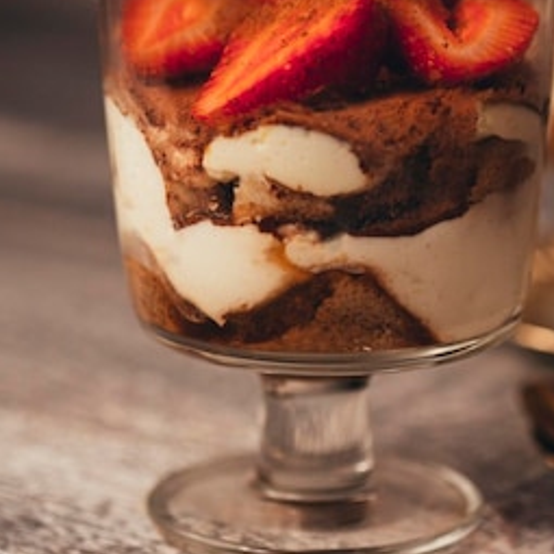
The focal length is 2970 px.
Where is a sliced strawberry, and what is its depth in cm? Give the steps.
Location: (296, 51)
Edge pixels: (194, 105), (379, 9)
Apparent span = √((379 - 194)² + (105 - 9)²) = 208 px
True span ≈ 3.5 cm
Distance = focal length × true span / apparent span = 2970 × 3.5 / 208 = 50.0 cm
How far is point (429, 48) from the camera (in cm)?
49.9
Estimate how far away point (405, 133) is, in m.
0.500
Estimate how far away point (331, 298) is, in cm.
50.9
